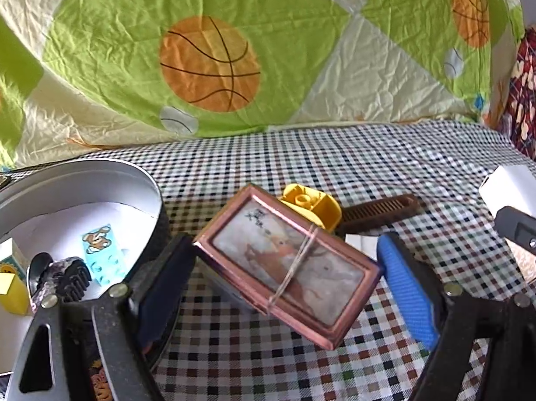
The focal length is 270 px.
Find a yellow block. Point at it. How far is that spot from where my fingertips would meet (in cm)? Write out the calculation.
Where the fingertips would meet: at (284, 233), depth ≈ 13.1 cm
Yellow block: at (313, 208), depth ≈ 21.5 cm
Forward = object depth - fingertip depth = 21.5 - 13.1 = 8.4 cm
Right of the fingertips ≈ 2.3 cm
Down from the fingertips ≈ 0.2 cm
Distance = √(forward² + right² + down²) = √(8.4² + 2.3² + 0.2²) = 8.7 cm
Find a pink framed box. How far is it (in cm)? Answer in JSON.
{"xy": [286, 265], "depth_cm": 10.1}
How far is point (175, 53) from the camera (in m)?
0.355
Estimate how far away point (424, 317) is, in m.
0.065
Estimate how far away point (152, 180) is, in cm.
20.7
